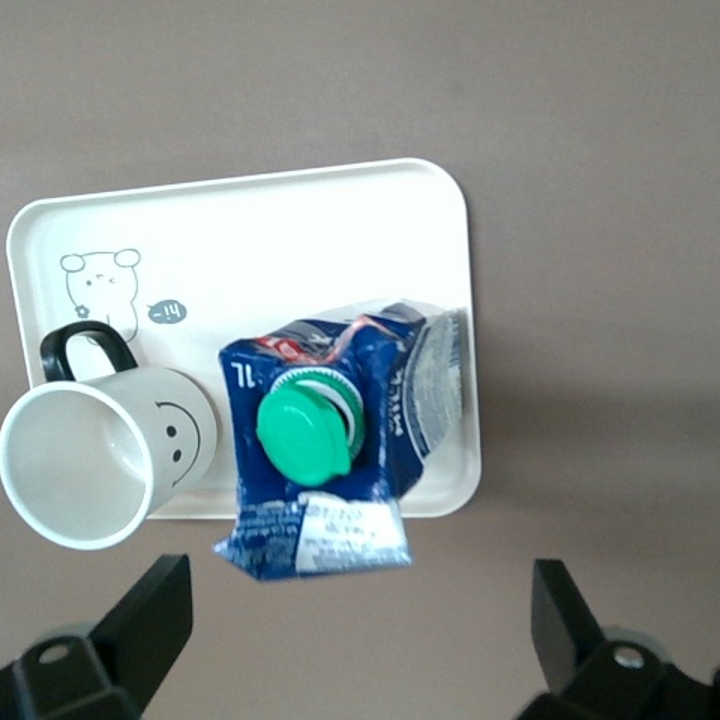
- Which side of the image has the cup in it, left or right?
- Left.
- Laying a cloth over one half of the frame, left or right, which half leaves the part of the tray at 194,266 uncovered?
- Right.
